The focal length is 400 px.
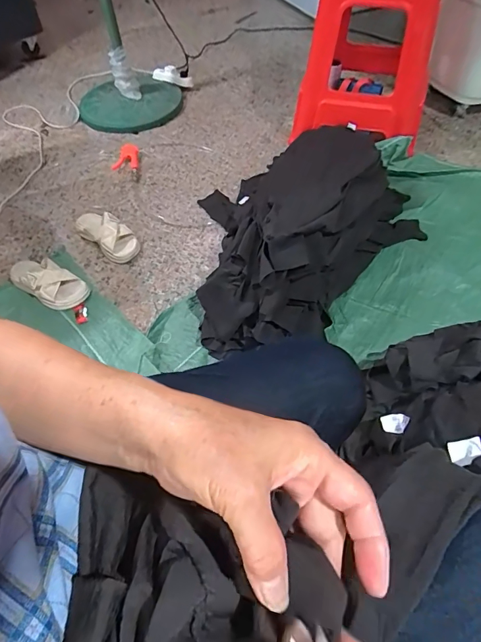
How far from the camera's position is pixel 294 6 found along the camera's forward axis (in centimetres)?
199.2

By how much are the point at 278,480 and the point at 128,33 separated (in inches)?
106.37

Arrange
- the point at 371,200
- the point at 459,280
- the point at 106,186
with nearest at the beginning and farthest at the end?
the point at 371,200 < the point at 459,280 < the point at 106,186

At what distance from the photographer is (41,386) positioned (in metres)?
0.272

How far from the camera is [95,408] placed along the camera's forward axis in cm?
24.4

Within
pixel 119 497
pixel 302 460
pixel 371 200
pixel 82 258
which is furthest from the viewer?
pixel 82 258

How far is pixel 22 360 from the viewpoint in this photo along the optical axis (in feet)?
0.946

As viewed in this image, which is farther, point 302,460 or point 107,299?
point 107,299

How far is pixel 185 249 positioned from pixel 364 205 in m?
0.498

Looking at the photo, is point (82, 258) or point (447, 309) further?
point (82, 258)

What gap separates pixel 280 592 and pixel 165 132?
1555mm

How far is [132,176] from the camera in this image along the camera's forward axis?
1.334 meters

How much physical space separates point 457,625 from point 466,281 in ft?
3.153

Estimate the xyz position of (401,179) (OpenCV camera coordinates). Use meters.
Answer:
(0.519, -0.455, 1.298)

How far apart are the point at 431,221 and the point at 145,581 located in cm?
122.5

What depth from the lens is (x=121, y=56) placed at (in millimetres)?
1425

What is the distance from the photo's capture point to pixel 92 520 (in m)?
0.271

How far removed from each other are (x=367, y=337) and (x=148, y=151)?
0.978m

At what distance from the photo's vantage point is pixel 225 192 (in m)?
1.269

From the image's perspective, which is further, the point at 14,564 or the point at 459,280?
the point at 459,280

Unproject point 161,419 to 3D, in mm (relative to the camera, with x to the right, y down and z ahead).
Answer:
(-43, 54, 221)

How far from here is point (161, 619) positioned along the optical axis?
8.06 inches

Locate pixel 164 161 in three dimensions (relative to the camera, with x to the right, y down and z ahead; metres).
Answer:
(-0.259, -0.543, 1.375)
